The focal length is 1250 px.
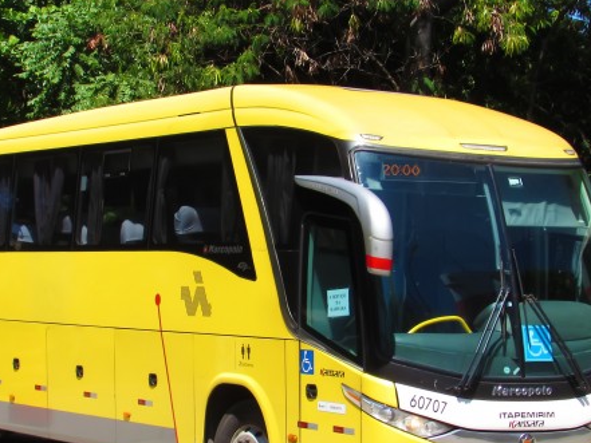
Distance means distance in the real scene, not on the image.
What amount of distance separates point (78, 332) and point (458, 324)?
16.6 ft

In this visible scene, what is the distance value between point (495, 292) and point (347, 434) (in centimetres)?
156

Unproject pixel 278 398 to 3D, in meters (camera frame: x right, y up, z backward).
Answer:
(-0.14, -1.45, -10.20)

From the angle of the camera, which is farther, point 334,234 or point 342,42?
point 342,42

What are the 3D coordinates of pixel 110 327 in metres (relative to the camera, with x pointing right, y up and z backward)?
(-1.86, -1.06, -12.48)

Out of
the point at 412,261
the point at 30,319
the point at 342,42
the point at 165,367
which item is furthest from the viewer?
the point at 342,42

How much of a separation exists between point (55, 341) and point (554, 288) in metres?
5.86

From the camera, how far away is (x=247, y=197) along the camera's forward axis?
34.9ft

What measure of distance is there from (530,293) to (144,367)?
4.07 meters

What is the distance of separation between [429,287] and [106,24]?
11.1 meters

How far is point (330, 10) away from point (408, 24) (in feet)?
4.66

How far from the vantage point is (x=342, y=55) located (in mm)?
16933

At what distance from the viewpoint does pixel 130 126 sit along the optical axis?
12424 millimetres

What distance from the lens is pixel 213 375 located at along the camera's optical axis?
11.0 meters

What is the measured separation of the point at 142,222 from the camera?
1201cm

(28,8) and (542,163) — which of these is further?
(28,8)

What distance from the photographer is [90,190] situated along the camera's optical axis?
42.4 ft

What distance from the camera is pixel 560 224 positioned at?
10207 millimetres

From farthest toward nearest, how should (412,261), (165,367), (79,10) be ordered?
1. (79,10)
2. (165,367)
3. (412,261)

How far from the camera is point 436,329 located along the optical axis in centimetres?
934

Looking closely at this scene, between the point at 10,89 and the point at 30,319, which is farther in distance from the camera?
the point at 10,89

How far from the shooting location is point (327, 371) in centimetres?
969
